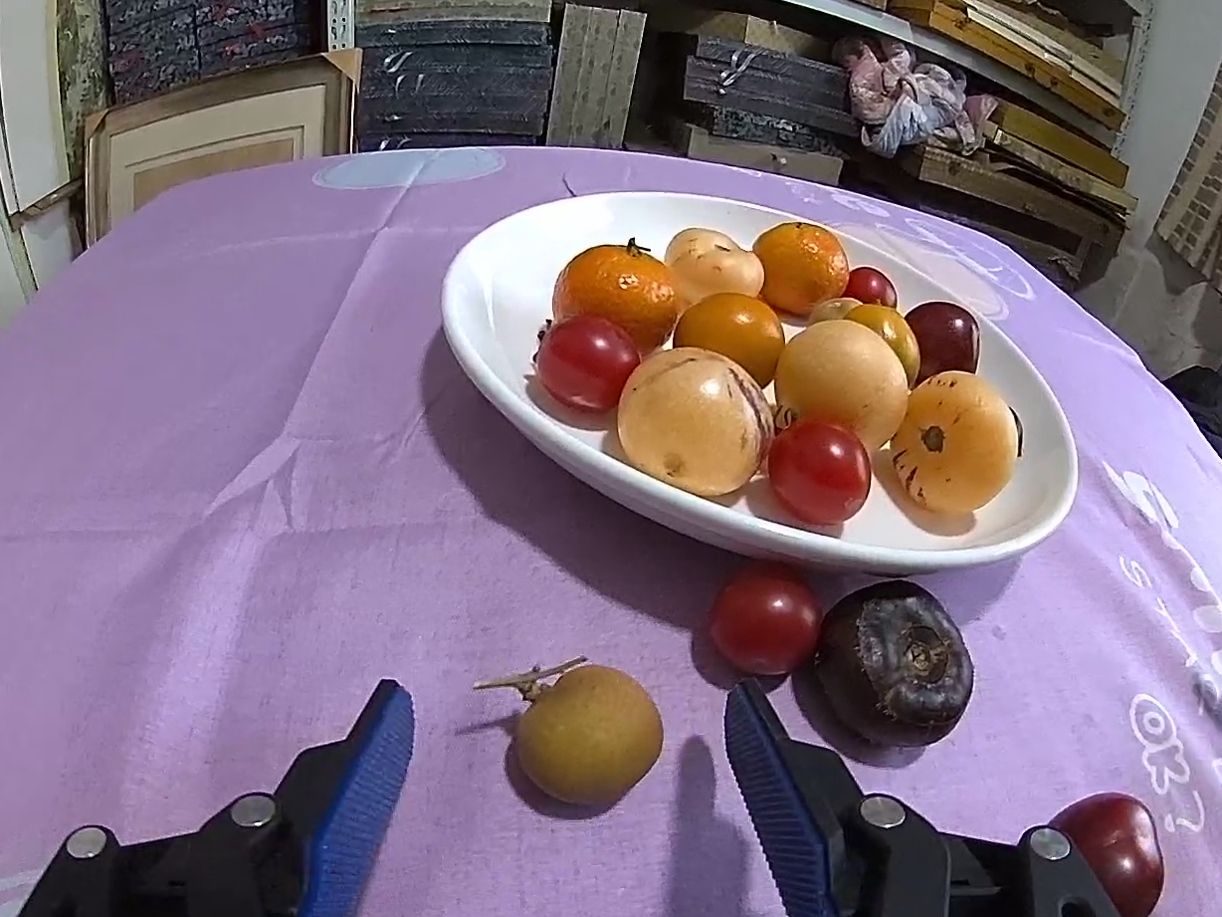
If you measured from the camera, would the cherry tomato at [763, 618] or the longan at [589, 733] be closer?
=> The longan.
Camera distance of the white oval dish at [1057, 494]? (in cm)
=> 15.9 centimeters.
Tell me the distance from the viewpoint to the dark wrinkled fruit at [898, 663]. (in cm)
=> 12.9 centimeters.
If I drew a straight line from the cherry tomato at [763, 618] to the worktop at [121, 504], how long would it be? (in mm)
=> 205 millimeters.
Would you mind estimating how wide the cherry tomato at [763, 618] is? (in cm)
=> 2.7 centimeters.
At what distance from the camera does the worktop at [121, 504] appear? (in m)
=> 0.170 meters.
